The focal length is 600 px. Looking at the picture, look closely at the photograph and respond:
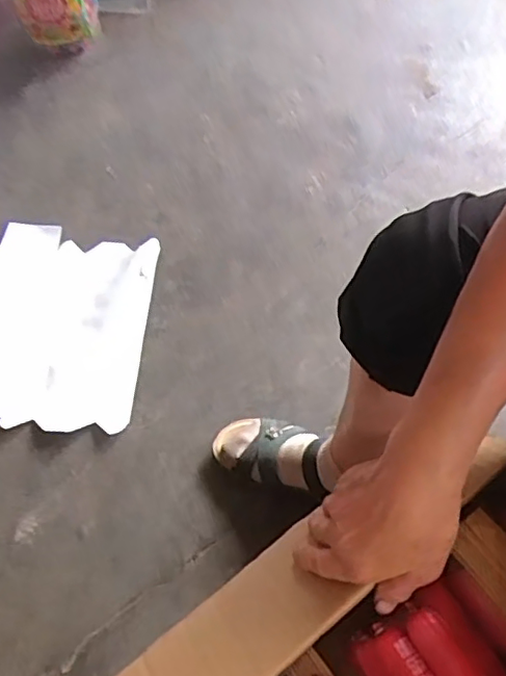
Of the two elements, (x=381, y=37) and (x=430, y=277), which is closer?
(x=430, y=277)

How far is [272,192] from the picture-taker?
1019 millimetres

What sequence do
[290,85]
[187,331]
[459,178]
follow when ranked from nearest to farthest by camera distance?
[187,331] < [459,178] < [290,85]

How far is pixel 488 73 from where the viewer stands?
1028 millimetres

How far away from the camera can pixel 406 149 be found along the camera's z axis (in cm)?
97.4

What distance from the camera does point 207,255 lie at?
0.916 m

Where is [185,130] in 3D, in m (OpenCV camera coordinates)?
(-0.111, -0.342, 0.985)

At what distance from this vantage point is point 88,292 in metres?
0.891

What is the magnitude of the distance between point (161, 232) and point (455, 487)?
2.255 feet

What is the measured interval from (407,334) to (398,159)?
25.78 inches

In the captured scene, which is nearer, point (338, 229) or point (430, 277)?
point (430, 277)

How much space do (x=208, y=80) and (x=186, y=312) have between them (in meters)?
0.445

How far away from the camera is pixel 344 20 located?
109.2 cm

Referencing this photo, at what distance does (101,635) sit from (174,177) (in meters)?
0.661

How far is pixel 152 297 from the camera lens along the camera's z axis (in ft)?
2.892

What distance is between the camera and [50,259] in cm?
90.1

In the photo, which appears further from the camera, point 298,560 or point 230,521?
point 230,521

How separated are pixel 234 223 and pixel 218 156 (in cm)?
12.5

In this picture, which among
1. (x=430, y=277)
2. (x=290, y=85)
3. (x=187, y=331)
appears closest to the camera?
(x=430, y=277)

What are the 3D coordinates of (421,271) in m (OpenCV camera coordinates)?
(0.111, -0.044, 0.391)

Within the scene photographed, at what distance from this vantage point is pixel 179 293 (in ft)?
2.908

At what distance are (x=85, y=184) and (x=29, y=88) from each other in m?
0.240

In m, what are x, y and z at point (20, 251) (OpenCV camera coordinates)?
(-0.342, -0.128, 0.899)
